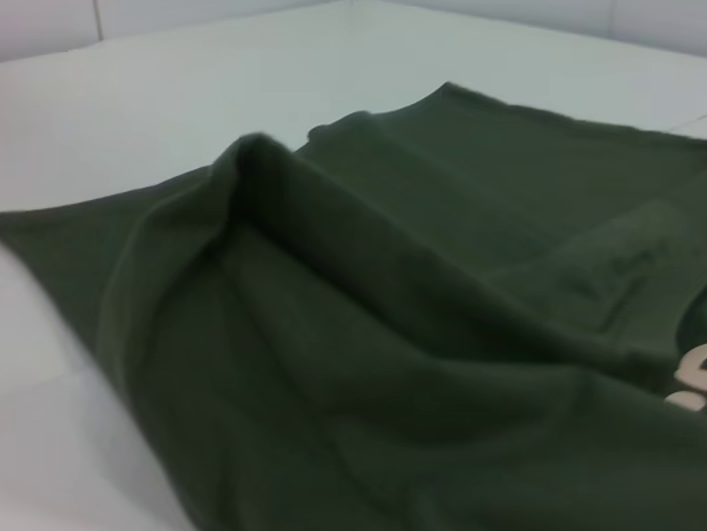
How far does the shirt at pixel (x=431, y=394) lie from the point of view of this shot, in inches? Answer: 12.0 in
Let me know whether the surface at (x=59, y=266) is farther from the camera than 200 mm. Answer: yes
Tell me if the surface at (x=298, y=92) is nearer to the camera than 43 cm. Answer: no
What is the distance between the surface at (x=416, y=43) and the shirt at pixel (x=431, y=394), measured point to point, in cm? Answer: 66.0 cm
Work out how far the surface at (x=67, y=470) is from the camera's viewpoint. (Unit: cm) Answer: 28.8 cm
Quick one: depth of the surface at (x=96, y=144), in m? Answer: 0.608 m
